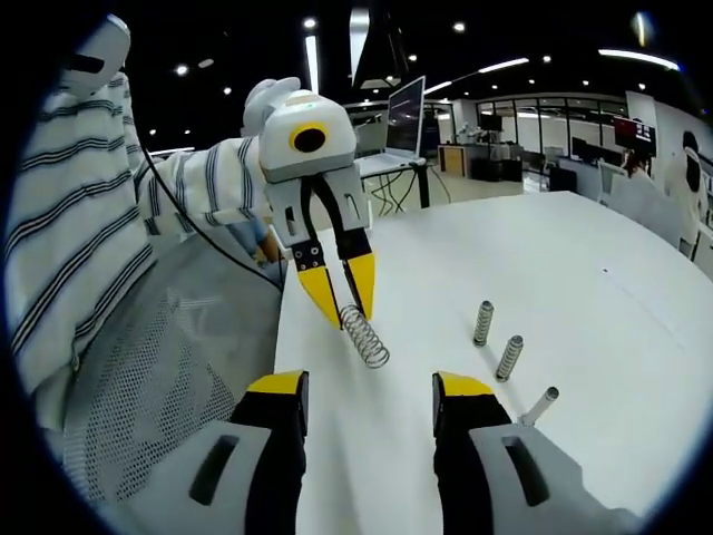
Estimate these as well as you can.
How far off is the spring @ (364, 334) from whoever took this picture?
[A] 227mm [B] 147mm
B
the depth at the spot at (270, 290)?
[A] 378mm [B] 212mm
A
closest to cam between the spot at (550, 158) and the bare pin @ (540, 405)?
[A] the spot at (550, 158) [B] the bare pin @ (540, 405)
B
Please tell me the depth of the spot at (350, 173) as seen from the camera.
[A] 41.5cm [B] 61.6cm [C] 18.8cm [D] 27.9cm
C
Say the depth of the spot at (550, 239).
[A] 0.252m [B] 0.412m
B
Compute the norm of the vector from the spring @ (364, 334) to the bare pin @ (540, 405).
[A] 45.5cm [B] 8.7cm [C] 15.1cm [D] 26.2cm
C
